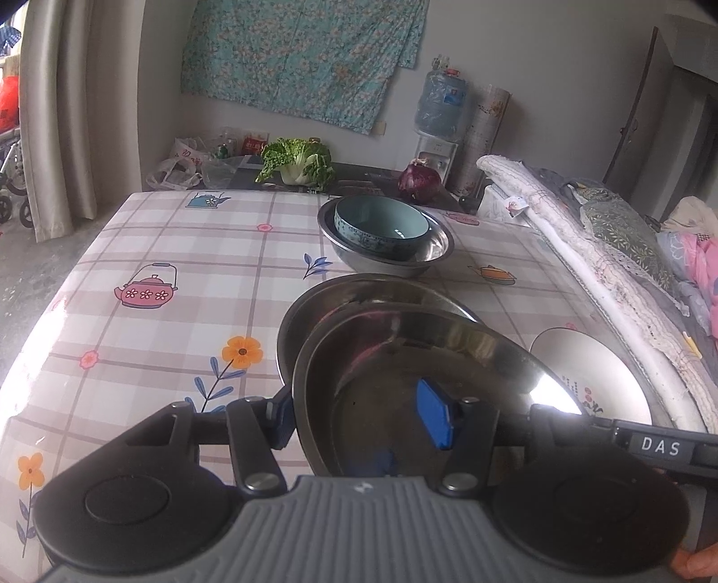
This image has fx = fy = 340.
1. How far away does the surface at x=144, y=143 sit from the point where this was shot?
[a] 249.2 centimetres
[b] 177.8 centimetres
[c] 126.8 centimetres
c
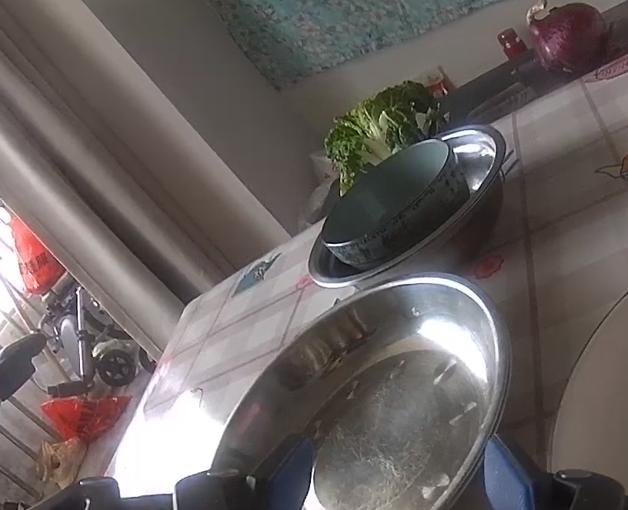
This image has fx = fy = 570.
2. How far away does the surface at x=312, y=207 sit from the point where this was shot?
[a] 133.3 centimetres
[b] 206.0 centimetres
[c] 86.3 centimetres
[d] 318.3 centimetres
b
